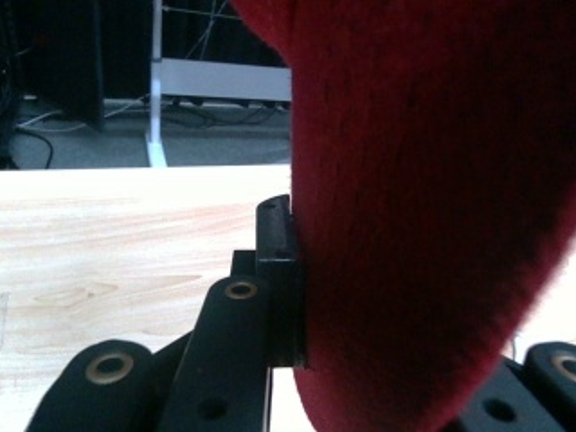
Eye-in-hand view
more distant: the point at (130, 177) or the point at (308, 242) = The point at (130, 177)
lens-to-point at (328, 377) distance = 8 cm
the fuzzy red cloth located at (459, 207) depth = 5 cm
